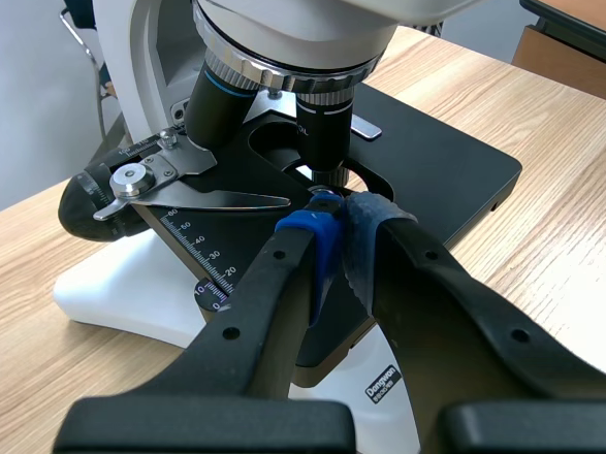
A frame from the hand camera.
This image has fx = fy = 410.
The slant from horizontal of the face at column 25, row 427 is 0°.
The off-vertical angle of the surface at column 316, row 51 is 28°.
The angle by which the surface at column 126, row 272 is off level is 21°.
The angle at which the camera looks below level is 49°.
